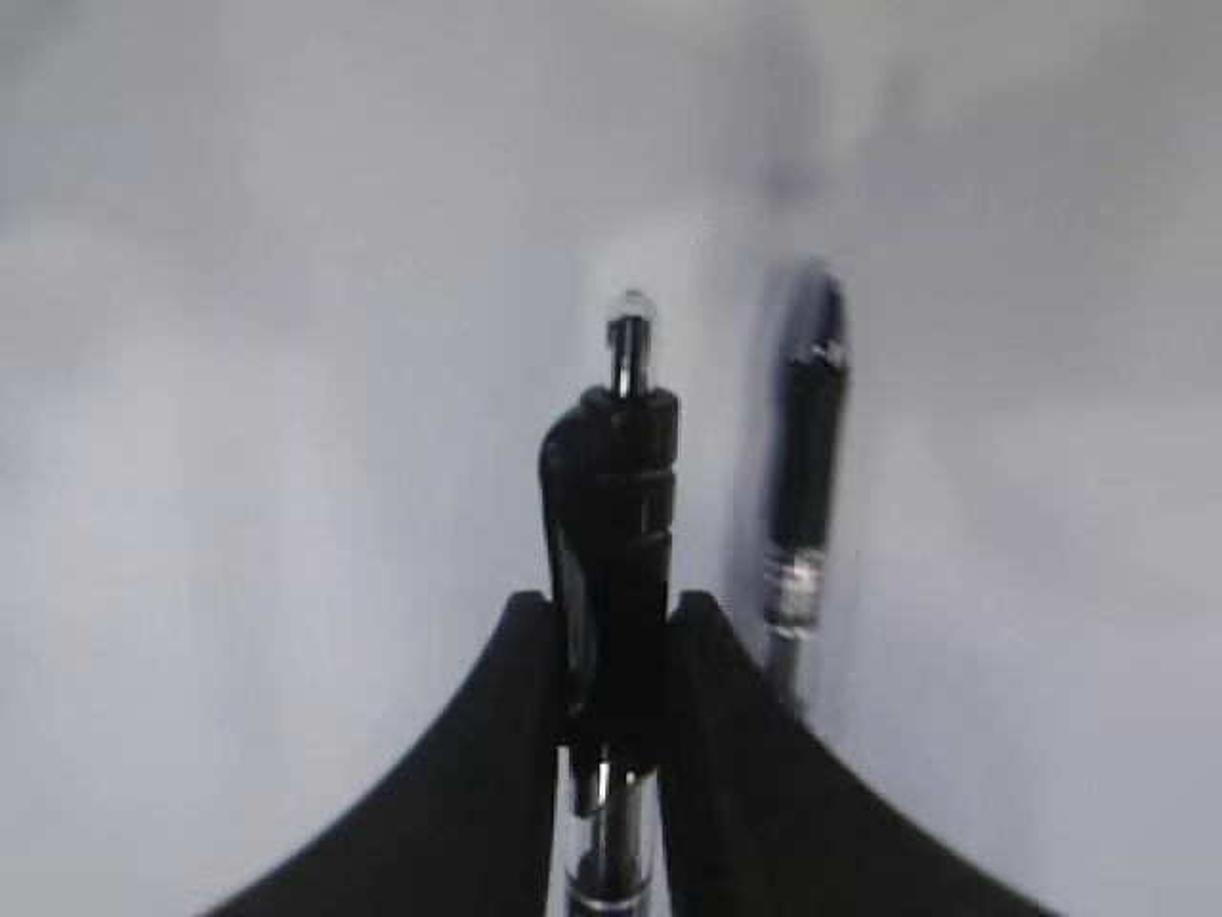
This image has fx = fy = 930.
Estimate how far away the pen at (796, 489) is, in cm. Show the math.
Real size ≈ 1.1 cm
Endpoints: (777, 487), (832, 493)
Size in the image = √((832 − 777)² + (493 − 487)²) = 55 px
Distance from the camera = focal length × real size ÷ size in the image = 930 × 1.1 ÷ 55 = 18.6 cm
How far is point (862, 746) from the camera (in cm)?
21.0
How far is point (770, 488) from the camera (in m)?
0.192
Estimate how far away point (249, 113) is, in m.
0.170
